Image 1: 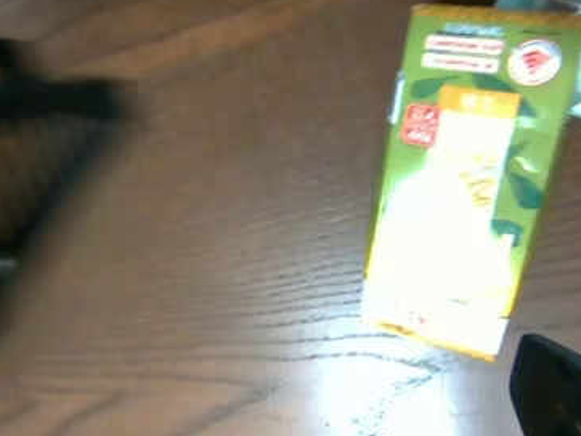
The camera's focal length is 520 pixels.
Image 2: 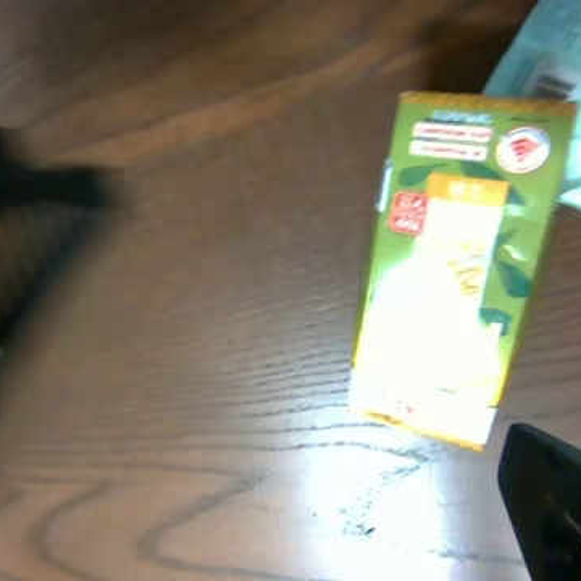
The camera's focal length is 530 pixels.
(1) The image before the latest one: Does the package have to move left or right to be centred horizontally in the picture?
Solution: left
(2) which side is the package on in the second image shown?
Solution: right
